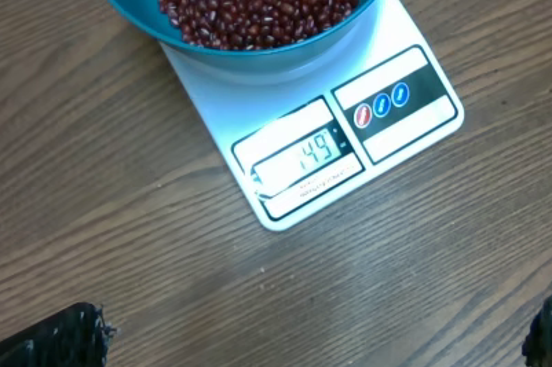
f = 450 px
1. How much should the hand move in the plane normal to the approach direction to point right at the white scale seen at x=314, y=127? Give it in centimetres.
0.6 centimetres to the left / 2.9 centimetres down
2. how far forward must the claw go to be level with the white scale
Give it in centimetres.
20.0 centimetres
